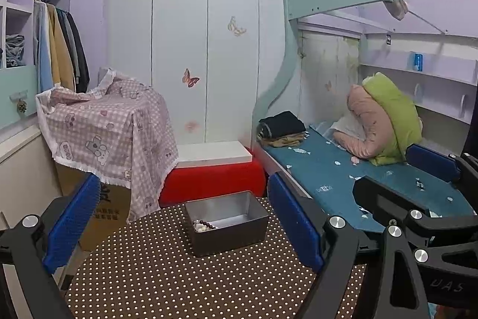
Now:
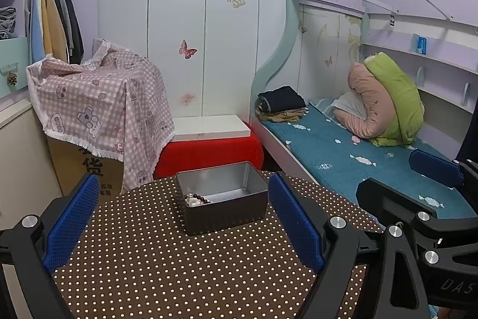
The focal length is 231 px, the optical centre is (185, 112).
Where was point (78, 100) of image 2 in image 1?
[87, 129]
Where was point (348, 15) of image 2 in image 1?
[346, 37]
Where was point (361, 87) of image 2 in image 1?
[360, 109]
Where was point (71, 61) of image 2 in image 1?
[78, 89]
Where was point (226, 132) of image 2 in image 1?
[228, 158]
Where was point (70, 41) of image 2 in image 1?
[77, 69]
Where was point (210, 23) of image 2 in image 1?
[212, 52]
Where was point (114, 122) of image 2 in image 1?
[122, 151]
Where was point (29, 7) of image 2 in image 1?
[37, 35]
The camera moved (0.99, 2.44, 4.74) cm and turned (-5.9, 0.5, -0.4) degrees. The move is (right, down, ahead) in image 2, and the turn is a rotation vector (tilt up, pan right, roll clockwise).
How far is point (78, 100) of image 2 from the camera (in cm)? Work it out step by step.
In image 1: (87, 129)
Lens distortion: too large to triangulate
Depth ~ 86.7 cm
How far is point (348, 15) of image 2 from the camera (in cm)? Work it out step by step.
In image 1: (346, 37)
Lens distortion: too large to triangulate
Depth ~ 156.2 cm
